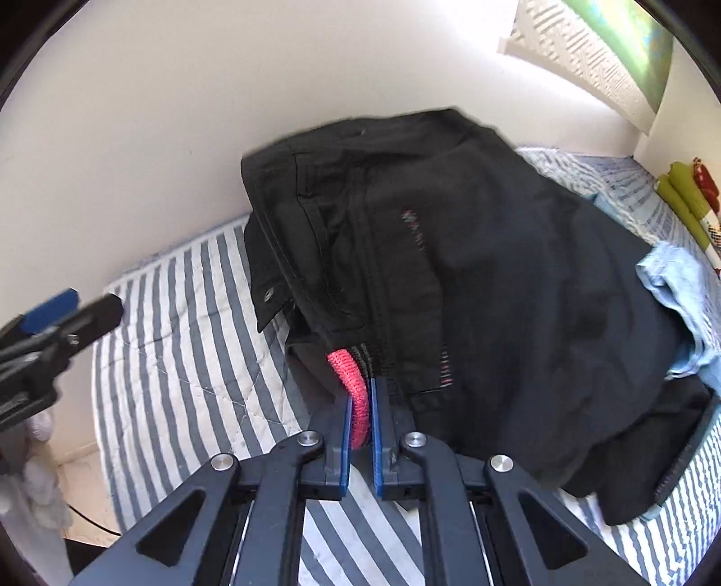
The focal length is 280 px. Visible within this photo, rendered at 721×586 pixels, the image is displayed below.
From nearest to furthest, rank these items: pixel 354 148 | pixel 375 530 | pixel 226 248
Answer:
1. pixel 375 530
2. pixel 354 148
3. pixel 226 248

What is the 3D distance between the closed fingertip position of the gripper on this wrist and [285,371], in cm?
8.6

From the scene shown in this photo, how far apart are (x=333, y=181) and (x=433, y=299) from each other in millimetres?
122

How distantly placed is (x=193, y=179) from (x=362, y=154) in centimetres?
24.2

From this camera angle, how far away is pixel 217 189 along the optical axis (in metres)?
0.32

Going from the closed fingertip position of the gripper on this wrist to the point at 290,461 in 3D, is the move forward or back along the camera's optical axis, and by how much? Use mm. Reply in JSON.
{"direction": "back", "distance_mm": 66}

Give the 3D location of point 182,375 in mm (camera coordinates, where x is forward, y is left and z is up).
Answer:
(192, 144, -52)

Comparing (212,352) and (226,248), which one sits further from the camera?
(226,248)

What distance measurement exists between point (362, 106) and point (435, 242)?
0.978 ft

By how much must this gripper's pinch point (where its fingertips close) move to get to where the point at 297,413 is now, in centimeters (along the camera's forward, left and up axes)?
(5.1, 4.2, -3.4)

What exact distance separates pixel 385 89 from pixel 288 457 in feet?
1.45

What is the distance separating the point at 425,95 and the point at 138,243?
0.49m

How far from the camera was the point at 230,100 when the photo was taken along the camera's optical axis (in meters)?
0.23

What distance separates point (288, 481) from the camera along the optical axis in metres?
0.06

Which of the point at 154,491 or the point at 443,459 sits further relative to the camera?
the point at 154,491

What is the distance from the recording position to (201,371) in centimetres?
19.4

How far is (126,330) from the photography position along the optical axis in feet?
0.70

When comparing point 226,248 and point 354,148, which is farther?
point 226,248

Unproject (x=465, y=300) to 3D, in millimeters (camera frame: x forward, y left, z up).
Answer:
(154, -64, 7)

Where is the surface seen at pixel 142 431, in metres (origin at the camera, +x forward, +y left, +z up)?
(0.165, 0.181, -0.101)

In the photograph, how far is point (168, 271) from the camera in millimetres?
256

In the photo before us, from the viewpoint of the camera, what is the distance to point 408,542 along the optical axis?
5.06 inches

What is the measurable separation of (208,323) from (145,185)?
22.9cm

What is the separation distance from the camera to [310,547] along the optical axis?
0.13m

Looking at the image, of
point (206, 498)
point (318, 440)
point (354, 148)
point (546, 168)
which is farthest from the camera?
point (546, 168)

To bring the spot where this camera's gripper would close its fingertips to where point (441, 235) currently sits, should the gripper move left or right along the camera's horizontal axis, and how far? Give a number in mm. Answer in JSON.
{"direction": "right", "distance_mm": 52}

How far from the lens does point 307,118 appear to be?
0.30 meters
